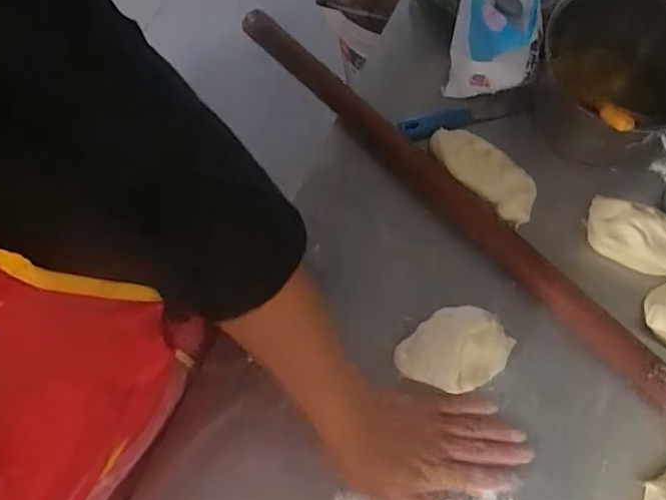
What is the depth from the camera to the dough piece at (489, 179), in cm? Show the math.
Edge pixels: (436, 131), (531, 212)
Real span parallel to the image plane ~ 12.3 cm
Span in pixels = sqrt((531 - 436)**2 + (212 - 131)**2) = 125 px
Focal length ~ 570 px
Distance = focal length * real span / span in pixels = 570 * 12.3 / 125 = 56.1 cm
